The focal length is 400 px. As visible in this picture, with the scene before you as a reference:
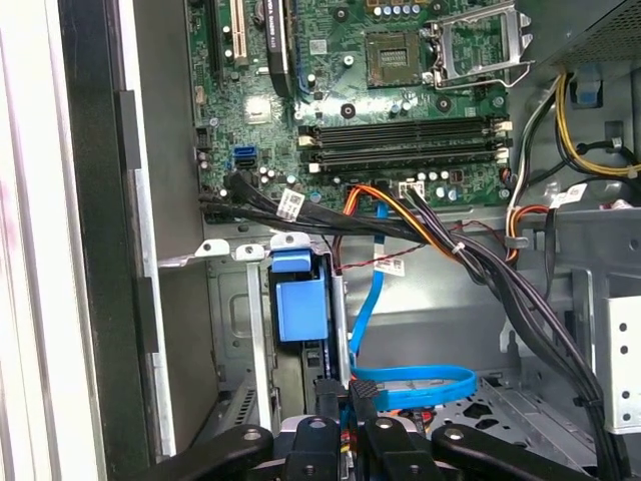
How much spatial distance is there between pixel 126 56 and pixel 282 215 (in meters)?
0.12

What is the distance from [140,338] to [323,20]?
270 mm

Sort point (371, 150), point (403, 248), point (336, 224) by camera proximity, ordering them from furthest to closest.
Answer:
point (371, 150) → point (403, 248) → point (336, 224)

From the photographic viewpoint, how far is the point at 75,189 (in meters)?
0.16

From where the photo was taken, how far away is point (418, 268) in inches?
13.14

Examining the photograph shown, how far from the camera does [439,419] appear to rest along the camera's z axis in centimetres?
28.1

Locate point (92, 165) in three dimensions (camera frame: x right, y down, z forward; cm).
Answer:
(-8.9, -3.1, 15.6)

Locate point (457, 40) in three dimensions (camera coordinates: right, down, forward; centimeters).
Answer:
(10.9, -16.0, 30.8)

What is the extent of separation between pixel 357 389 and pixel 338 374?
0.04 meters

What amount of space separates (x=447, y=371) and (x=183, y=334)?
160mm

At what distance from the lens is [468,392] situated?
0.602 ft

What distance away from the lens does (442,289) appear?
1.098ft

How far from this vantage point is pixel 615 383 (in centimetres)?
17.2

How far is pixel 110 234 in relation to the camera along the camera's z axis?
0.16 metres

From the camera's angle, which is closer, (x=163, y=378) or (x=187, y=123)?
(x=163, y=378)

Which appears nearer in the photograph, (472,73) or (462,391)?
(462,391)

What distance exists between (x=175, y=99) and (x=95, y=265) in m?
0.15

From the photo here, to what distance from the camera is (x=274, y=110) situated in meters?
0.31

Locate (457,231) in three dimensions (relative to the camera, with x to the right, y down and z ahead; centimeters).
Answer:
(11.3, -1.1, 32.4)

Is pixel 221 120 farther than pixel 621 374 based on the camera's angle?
Yes

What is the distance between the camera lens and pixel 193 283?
0.949 feet

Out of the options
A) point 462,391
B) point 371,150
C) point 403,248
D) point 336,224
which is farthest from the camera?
point 371,150

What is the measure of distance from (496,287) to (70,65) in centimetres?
24.8
